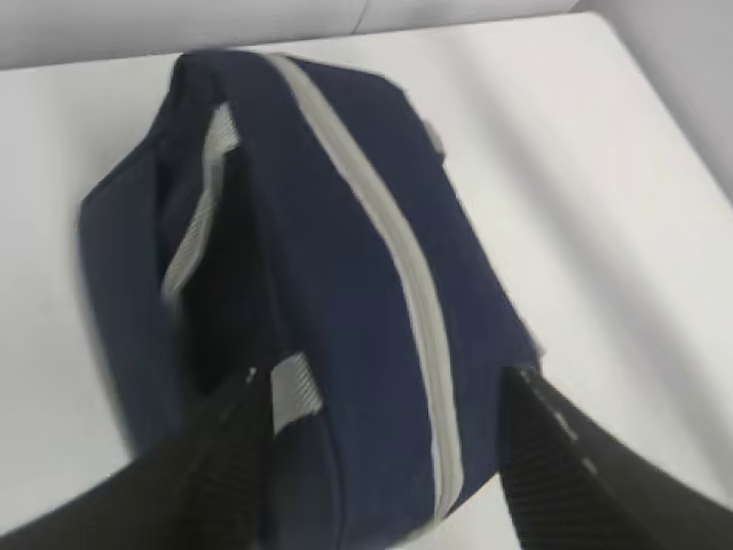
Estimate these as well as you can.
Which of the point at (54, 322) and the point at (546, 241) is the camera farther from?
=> The point at (546, 241).
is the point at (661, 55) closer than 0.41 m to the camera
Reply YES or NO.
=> NO.
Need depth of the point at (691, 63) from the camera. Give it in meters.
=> 0.645 m.
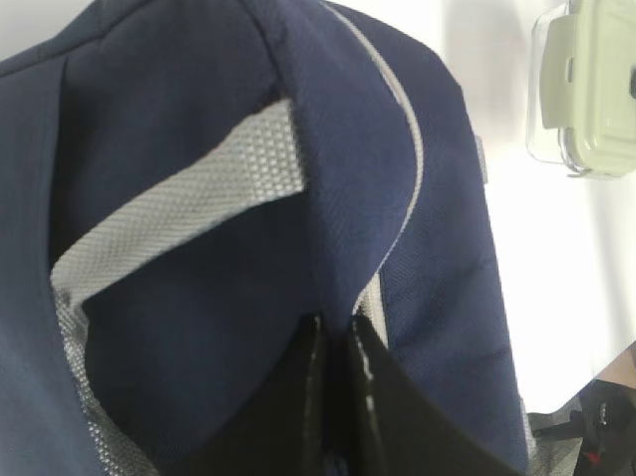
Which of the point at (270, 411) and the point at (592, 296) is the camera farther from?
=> The point at (592, 296).
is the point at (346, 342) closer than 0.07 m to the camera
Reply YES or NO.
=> NO.
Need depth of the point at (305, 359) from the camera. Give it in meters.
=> 0.094 m.
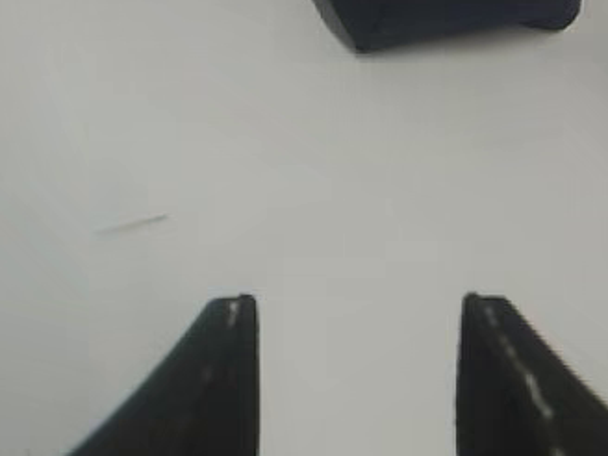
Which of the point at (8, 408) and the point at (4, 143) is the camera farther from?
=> The point at (4, 143).
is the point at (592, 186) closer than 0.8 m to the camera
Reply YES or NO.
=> YES.
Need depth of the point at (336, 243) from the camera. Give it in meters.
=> 0.411 m.
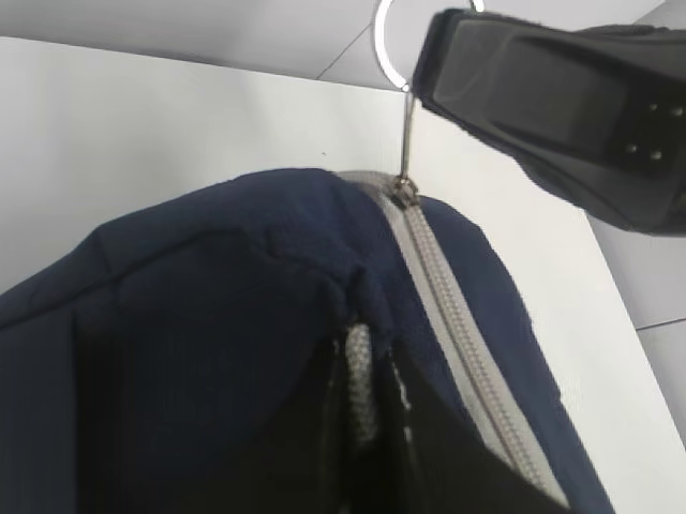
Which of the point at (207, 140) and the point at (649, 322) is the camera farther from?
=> The point at (649, 322).
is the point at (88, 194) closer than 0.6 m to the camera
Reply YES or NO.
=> YES.
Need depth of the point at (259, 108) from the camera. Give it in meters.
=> 0.373 m.
